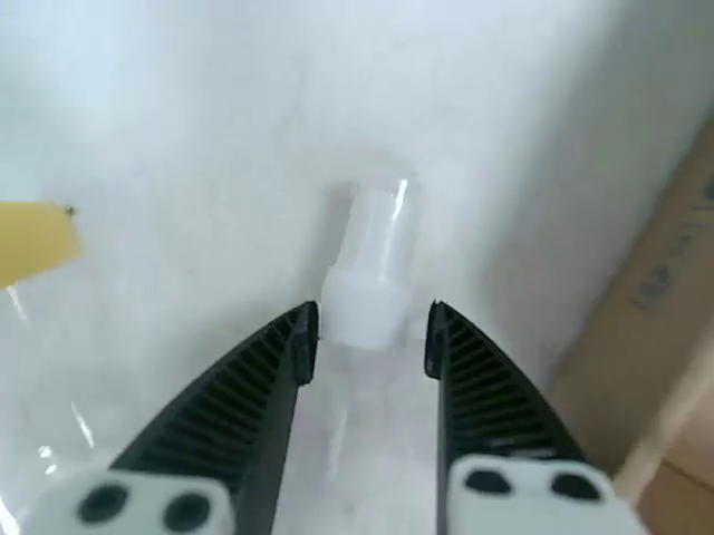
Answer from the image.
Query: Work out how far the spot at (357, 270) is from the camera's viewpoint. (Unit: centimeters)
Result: 14.6 cm
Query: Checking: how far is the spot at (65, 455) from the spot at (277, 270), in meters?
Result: 0.094 m
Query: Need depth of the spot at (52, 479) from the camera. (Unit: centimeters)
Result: 16.6 cm
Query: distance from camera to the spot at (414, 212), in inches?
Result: 6.0 in
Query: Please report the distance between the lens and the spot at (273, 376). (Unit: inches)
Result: 4.3 in
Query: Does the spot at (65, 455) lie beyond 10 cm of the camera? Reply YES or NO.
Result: YES
